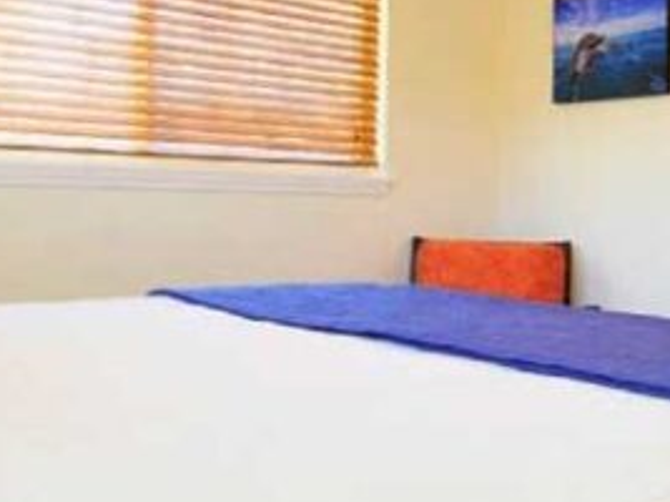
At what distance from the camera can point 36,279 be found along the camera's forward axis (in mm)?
3262

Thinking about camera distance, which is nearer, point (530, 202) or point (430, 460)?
point (430, 460)

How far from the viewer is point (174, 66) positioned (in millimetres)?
3525

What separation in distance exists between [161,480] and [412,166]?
3.29 m

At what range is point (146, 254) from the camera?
346 centimetres

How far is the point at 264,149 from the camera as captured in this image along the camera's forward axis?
3747mm

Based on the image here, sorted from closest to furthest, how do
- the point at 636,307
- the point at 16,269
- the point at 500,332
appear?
the point at 500,332
the point at 16,269
the point at 636,307

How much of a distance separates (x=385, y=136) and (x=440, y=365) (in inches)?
103

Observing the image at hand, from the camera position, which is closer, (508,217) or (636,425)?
(636,425)

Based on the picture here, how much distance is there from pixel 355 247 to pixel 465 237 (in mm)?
597

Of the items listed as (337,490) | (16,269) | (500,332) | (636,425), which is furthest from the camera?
(16,269)

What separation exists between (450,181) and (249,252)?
3.29ft

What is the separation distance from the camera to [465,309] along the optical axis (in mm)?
2002

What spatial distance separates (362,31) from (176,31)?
0.79m

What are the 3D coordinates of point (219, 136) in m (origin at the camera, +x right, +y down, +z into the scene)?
(-0.39, -0.40, 3.64)

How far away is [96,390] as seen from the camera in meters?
1.30

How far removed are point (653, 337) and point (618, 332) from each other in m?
0.07

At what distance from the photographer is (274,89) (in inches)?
148

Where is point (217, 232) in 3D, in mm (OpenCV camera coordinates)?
(-396, -65, 3610)

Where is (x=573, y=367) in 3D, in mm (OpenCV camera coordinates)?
(330, 161, 1380)

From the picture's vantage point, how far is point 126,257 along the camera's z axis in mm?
3424

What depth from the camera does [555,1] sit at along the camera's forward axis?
412cm
